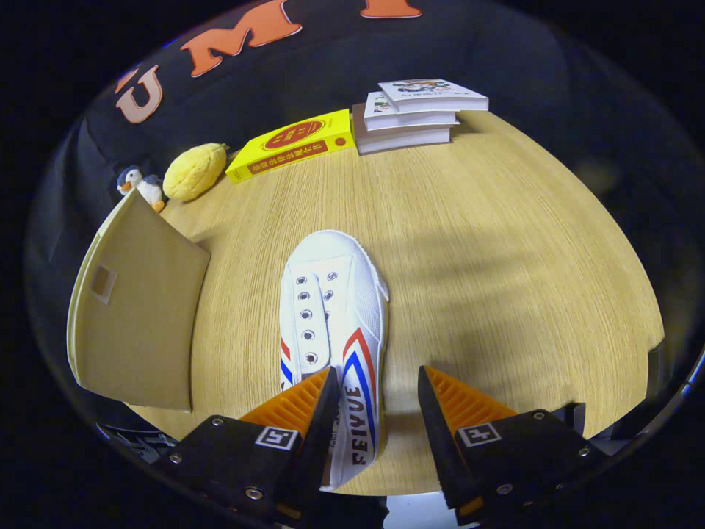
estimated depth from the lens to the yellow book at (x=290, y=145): 14.9 inches
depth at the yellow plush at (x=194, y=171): 15.7 inches
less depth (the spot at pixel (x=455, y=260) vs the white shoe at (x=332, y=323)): The white shoe at (x=332, y=323)
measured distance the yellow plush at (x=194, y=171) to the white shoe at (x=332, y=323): 19.5 inches
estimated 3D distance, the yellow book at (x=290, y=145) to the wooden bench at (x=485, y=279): 15.7 inches
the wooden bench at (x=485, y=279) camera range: 7.2 inches
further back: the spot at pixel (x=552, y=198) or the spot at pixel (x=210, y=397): The spot at pixel (x=552, y=198)
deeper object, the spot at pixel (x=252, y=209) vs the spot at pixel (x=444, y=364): The spot at pixel (x=252, y=209)
